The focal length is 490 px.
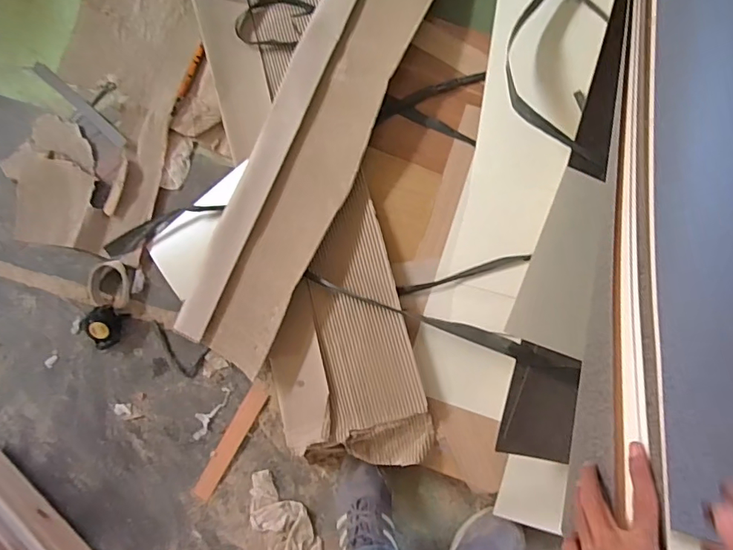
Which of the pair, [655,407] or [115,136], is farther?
[115,136]

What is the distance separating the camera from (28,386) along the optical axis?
0.96 meters

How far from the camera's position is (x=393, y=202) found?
830 mm

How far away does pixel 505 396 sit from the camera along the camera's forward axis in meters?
0.74

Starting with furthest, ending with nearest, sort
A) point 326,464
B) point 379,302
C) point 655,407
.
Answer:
point 326,464 → point 379,302 → point 655,407

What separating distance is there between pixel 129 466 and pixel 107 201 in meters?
0.51

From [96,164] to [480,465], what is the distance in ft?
2.94

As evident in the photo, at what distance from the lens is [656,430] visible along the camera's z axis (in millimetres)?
407

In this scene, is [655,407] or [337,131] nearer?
[655,407]

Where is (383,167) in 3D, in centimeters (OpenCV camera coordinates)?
(2.9, -18.3, 82.9)

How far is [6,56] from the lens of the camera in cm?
96.0

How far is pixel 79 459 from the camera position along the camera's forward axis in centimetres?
94.6

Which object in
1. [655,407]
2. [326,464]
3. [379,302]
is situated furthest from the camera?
[326,464]

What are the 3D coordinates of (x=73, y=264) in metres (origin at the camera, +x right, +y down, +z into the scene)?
(-0.560, -0.021, 0.929)

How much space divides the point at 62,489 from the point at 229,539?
1.115 feet

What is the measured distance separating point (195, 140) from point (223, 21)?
8.77 inches

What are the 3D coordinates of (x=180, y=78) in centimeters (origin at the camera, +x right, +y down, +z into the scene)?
(-35.0, -36.9, 91.2)

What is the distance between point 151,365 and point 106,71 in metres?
0.57

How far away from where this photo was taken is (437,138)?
0.82m

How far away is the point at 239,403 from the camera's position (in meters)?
0.92

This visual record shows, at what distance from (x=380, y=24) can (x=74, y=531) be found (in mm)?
1084

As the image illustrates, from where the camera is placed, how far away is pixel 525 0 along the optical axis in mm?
789

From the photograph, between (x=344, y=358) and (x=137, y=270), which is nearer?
(x=344, y=358)
